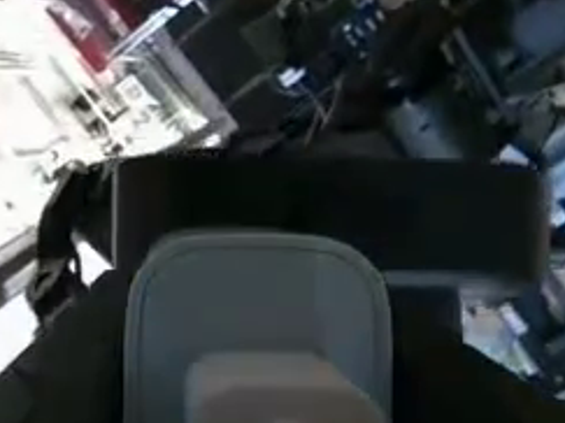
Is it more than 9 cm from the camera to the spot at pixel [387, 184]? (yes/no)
Yes
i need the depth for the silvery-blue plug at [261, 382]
7.9 cm
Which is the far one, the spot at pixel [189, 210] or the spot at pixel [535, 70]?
The spot at pixel [535, 70]
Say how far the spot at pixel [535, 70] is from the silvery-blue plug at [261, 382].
37.2 cm
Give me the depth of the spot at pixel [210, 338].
8.7 cm
